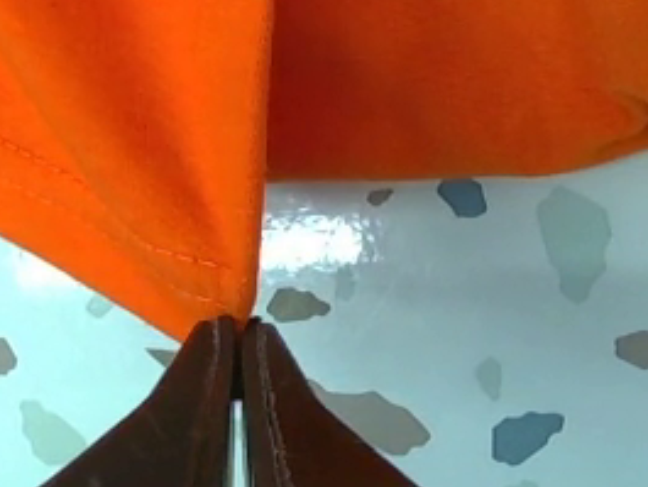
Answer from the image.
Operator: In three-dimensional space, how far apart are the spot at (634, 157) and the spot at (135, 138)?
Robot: 3.4 inches.
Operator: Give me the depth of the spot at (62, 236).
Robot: 7.2 inches.
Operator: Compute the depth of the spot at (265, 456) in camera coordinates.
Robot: 3.6 inches.
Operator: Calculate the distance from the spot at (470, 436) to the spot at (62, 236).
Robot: 3.5 inches.
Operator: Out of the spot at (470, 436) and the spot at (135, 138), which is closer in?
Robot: The spot at (135, 138).
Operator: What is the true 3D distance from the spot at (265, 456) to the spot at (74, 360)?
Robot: 5.5 inches.
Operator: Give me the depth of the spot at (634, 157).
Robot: 6.7 inches.
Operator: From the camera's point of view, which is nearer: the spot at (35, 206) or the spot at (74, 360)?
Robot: The spot at (35, 206).
